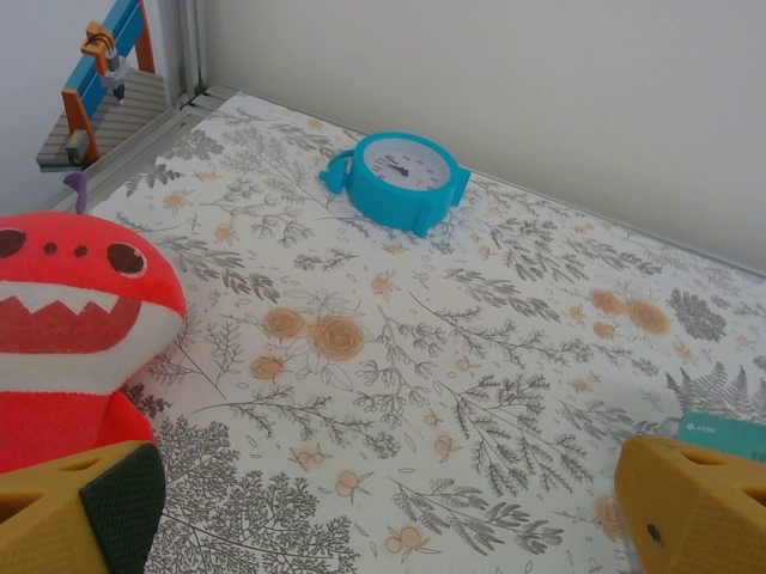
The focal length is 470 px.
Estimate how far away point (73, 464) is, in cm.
8.1
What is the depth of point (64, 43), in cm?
40.7
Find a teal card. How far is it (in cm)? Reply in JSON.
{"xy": [735, 437], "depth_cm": 28.3}
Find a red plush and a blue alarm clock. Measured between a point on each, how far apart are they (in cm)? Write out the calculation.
Red plush: pixel (91, 298), depth ≈ 23.6 cm
Blue alarm clock: pixel (402, 179), depth ≈ 45.1 cm
Difference across the image ≈ 20.0 cm
Depth difference = 45.1 - 23.6 = 21.5 cm
Total distance = √(difference across the image² + depth difference²) = √(20.0² + 21.5²) = 29.4 cm
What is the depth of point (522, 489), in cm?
30.4
